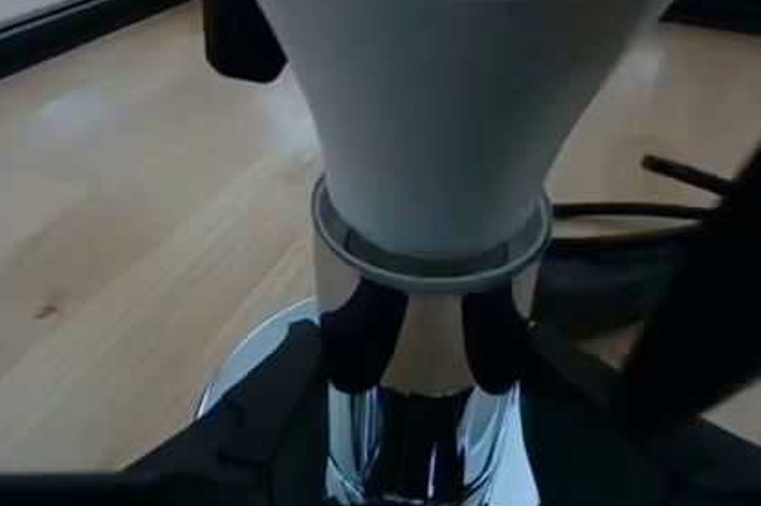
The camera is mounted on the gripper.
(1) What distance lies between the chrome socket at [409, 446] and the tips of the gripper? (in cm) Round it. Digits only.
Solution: 2
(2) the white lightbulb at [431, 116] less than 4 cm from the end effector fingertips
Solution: nope
